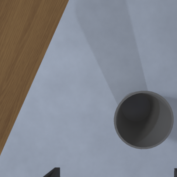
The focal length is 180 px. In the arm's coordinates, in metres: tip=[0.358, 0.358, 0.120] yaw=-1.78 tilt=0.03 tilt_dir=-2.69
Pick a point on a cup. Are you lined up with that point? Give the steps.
Cup: at (143, 119)
Spot straight below the gripper: (115, 128)
Gap right in the picture ≈ 0.055 m
Gap up in the picture ≈ -0.011 m, after correcting for the viewing angle (in raw pixels, the point is above the landing spot)
Picture right, in the arm's axes = (cos(yaw), sin(yaw)) = (cos(-1.78), sin(-1.78)) = (-0.208, -0.978)
Picture up, in the arm's axes = (-sin(yaw), cos(yaw)) = (0.978, -0.208)
Move = gap right · picture right + gap up · picture up = 0.055 · (-0.208, -0.978) + (-0.011) · (0.978, -0.208) = (-0.022, -0.052) m
New position = tip + move = (0.358, 0.358) + (-0.022, -0.052) = (0.336, 0.306) m
Distance to move = √((-0.022)² + (-0.052)²) = 0.056 m
Lined up (within 0.02 m)? 0.056 ≥ 0.02, so no
